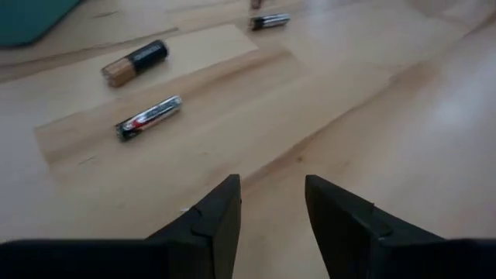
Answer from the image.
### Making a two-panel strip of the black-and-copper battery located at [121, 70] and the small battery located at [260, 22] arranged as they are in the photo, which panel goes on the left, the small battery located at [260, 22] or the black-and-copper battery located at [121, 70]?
the black-and-copper battery

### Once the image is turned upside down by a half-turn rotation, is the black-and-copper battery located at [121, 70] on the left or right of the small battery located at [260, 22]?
right

